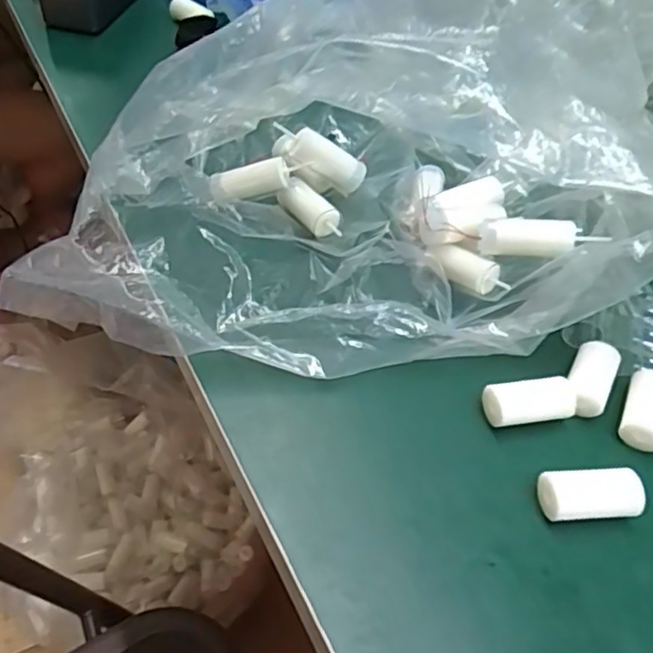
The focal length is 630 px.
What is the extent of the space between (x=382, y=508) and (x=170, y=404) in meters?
0.496

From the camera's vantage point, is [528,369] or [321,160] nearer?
[528,369]

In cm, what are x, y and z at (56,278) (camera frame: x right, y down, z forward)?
(-14.4, -2.5, 32.6)

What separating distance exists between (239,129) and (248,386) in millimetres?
187

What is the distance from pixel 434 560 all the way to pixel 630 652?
0.080m

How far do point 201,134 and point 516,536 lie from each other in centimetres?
29.6

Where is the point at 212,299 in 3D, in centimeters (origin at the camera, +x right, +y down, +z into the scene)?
(-6.4, -1.5, 34.3)

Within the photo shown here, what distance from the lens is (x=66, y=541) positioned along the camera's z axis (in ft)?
2.505

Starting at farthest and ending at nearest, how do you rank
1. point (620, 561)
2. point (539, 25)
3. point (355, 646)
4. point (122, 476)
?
point (122, 476) > point (539, 25) > point (620, 561) > point (355, 646)

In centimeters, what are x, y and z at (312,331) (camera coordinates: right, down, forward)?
(-0.8, 0.2, 31.7)

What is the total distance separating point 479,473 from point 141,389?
0.502 meters

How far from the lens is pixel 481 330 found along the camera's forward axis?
342 mm

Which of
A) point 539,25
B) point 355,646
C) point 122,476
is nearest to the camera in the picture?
point 355,646

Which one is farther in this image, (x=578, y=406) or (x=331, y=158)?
(x=331, y=158)

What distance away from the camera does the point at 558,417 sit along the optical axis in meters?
0.317

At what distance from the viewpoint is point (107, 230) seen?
0.366 metres

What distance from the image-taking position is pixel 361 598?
0.250 m

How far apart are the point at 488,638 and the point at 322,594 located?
2.61 inches

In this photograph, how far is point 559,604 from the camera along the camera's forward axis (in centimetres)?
26.1

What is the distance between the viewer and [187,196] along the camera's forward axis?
14.34 inches

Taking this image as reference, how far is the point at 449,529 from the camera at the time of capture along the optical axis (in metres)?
0.277

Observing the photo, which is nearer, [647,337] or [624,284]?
[624,284]

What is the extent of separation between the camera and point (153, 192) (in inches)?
14.76
